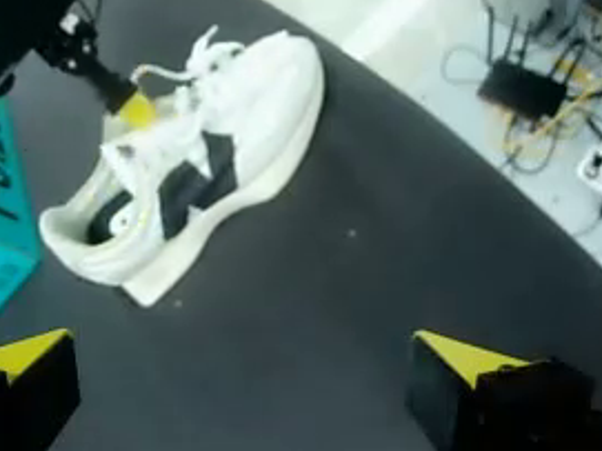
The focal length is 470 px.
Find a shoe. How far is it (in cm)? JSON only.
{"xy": [227, 138], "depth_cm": 37.6}
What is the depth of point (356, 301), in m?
0.331
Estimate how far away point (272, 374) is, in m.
0.335
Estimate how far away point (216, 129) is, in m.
0.372
